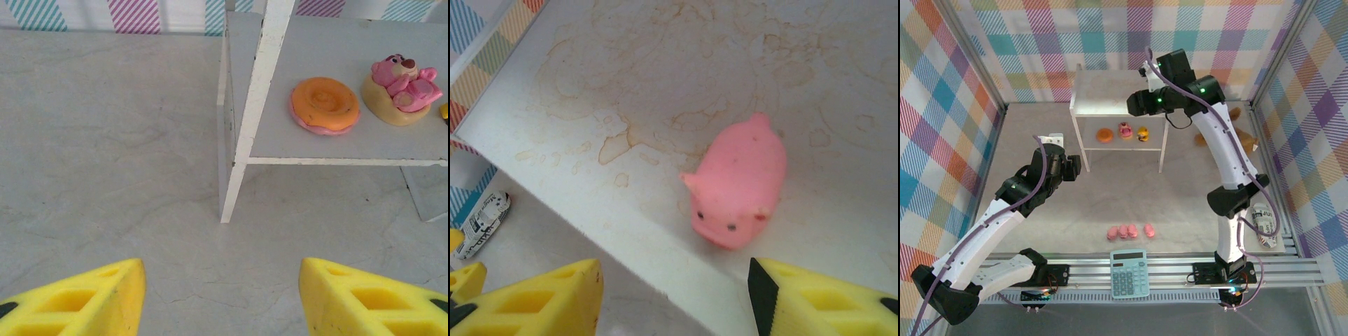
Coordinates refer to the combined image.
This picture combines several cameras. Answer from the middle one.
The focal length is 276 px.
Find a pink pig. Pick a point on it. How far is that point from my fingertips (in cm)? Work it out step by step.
Where the fingertips would meet: at (675, 272), depth ≈ 9.3 cm
Pink pig: at (740, 185), depth ≈ 9.1 cm
Ahead = object depth − fingertip depth = 9.1 − 9.3 = -0.2 cm
Right of the fingertips ≈ 2.2 cm
Down from the fingertips ≈ -3.0 cm
Straight-line distance = √(ahead² + right² + down²) = √((-0.2)² + 2.2² + (-3.0)²) = 3.7 cm
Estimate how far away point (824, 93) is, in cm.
11.7
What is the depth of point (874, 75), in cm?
11.2
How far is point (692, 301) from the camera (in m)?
0.108
